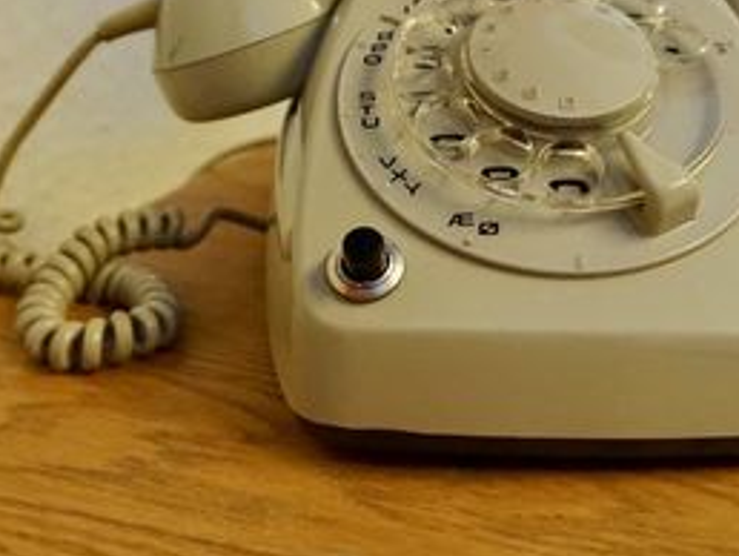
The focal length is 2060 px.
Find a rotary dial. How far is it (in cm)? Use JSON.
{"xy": [545, 110], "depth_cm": 58.9}
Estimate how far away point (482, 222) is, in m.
0.571
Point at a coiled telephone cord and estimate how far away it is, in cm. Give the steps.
Position in the image: (81, 253)
Endpoints: (70, 371), (107, 18)
Size in the image = sqrt((107 - 70)^2 + (371 - 18)^2) = 355 px
Physical size ≈ 11.6 cm
Depth = focal length * physical size / size in the image = 2060 * 11.6 / 355 = 67.3 cm
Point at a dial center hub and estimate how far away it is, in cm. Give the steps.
Position in the image: (562, 61)
Endpoints: (465, 47), (657, 78)
Size in the image = sqrt((657 - 465)^2 + (78 - 47)^2) = 194 px
Physical size ≈ 5.7 cm
Depth = focal length * physical size / size in the image = 2060 * 5.7 / 194 = 60.5 cm
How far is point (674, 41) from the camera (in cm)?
62.9
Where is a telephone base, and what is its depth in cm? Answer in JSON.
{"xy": [562, 445], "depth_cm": 55.4}
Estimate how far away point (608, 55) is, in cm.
60.4
